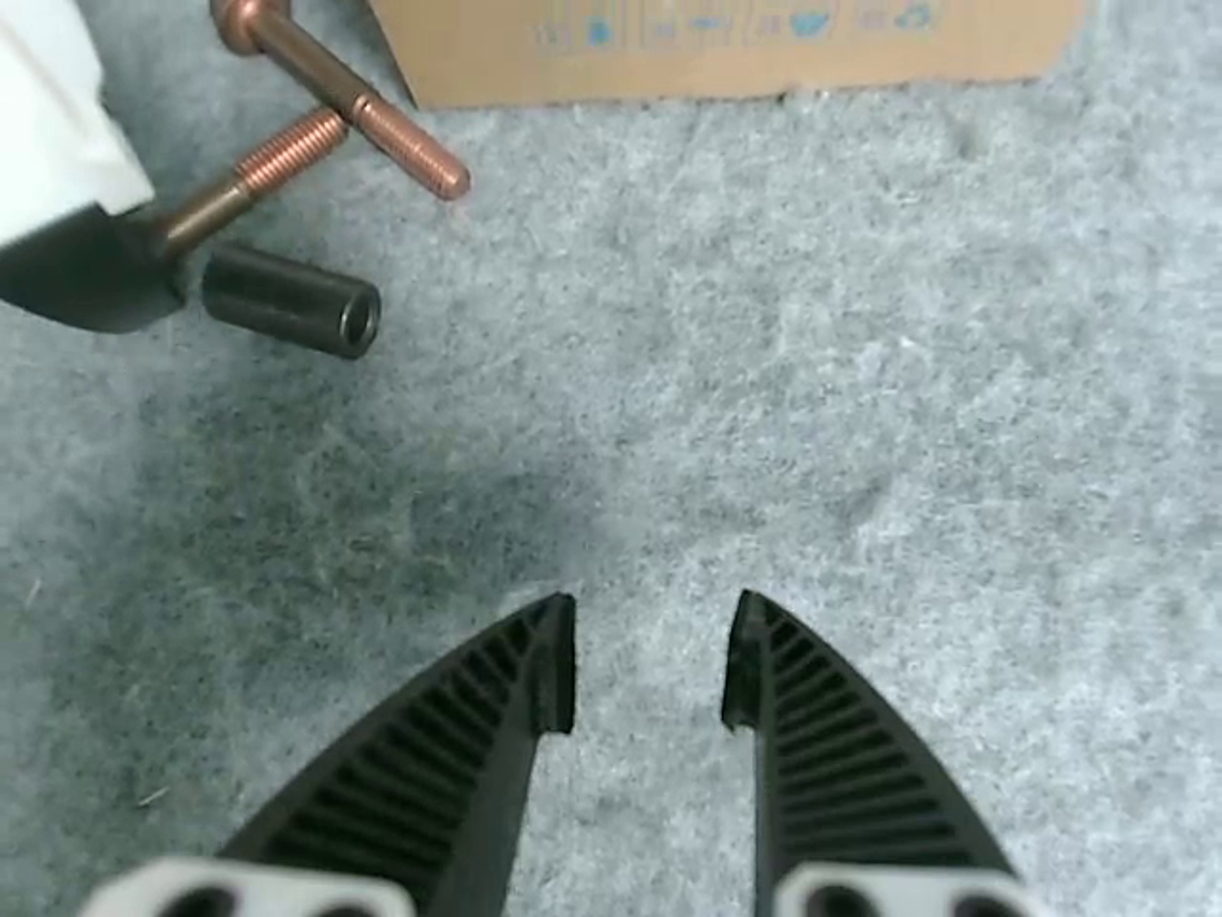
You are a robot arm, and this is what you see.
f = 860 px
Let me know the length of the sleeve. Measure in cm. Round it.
4cm.
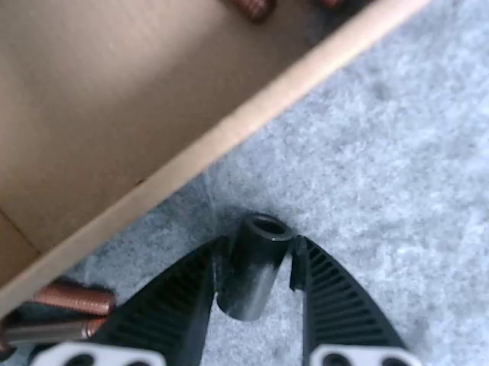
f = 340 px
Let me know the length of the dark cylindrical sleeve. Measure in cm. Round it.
4cm.
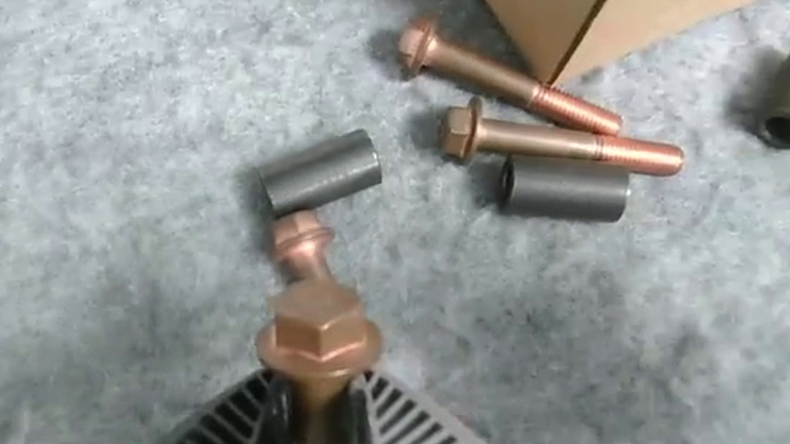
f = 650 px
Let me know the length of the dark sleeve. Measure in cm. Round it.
3cm.
